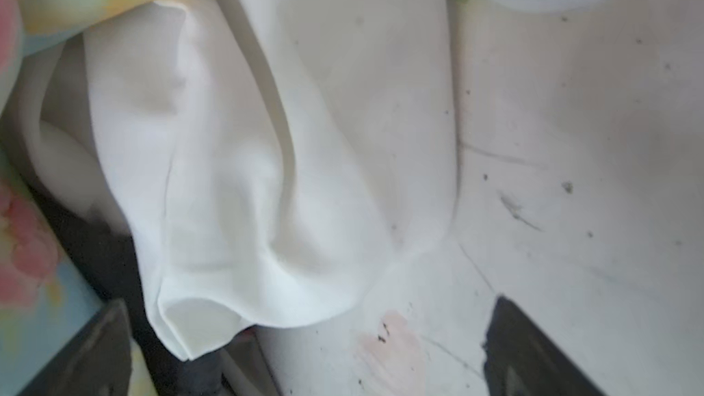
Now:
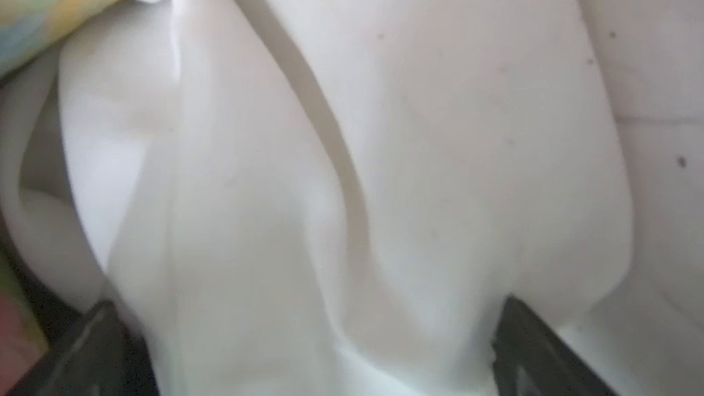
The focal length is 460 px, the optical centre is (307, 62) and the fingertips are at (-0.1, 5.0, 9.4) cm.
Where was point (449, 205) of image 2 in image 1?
[349, 185]
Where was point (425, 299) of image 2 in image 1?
[324, 236]
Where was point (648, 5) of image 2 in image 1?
[489, 82]
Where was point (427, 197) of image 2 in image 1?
[337, 178]
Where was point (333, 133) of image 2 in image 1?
[284, 129]
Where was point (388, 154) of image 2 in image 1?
[318, 149]
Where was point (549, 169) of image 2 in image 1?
[411, 172]
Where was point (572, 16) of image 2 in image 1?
[445, 82]
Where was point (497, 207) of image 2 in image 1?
[377, 190]
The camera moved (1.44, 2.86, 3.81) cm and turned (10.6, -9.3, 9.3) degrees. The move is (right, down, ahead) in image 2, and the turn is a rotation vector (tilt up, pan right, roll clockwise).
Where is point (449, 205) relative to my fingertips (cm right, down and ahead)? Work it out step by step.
Same point in image 1: (349, 185)
Lens distortion: small
With the camera's turn undone = (349, 185) rotated by (-10.6, 9.3, -9.3) degrees = (461, 272)
Parallax in y = 272 − 205 = 67 px
Pixels from centre = 272 − 62 = 210 px
Depth = (focal length × move down − pixels from centre × move ahead) ÷ parallax = (460 × 2.86 − 210 × 3.81) ÷ 67 = (1315.6 − 800.1) ÷ 67 = 515.5 ÷ 67 = 7.7 cm
Right of the camera = (x − centre x) × depth ÷ focal length = (449 − 307) × 7.7 ÷ 460 = 2.4 cm
Down from the camera = (y − centre y) × depth ÷ focal length = (205 − 62) × 7.7 ÷ 460 = 2.4 cm
From the fingertips = (right, down, depth) − fingertips = (2.4, 2.4, 7.7) − (-0.1, 5.0, 9.4) = (2.5, -2.6, -1.7) cm
Between the fingers? no
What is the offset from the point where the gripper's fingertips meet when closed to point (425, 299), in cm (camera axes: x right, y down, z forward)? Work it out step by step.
Same point in image 1: (324, 236)
Lens distortion: small, but non-square pixels can throw off triangulation
Depth ≈ 8.8 cm
Right of the camera ≈ 2.3 cm
Down from the camera ≈ 4.2 cm
From the fingertips = (right, down, depth) − fingertips = (2.3, 4.2, 8.8) − (-0.1, 5.0, 9.4) = (2.4, -0.8, -0.6) cm
Between the fingers? maybe
